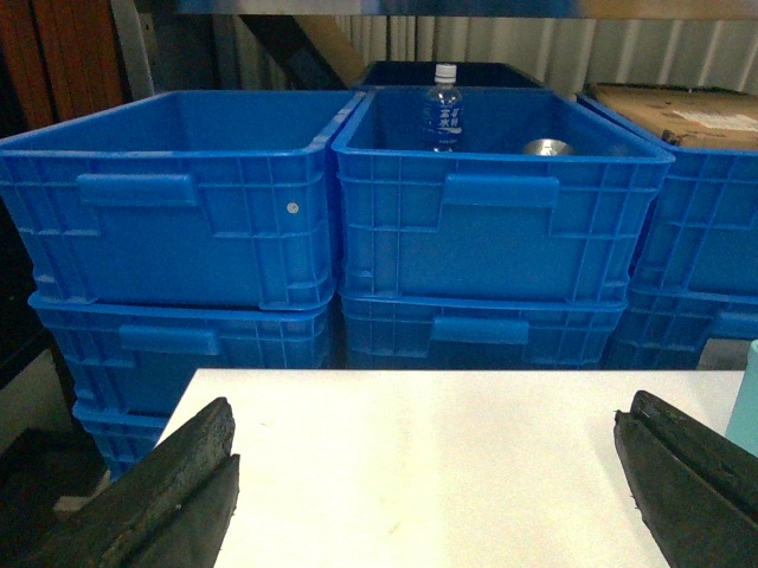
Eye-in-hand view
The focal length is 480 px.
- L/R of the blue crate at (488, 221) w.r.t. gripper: right
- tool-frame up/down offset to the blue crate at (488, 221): 105 mm down
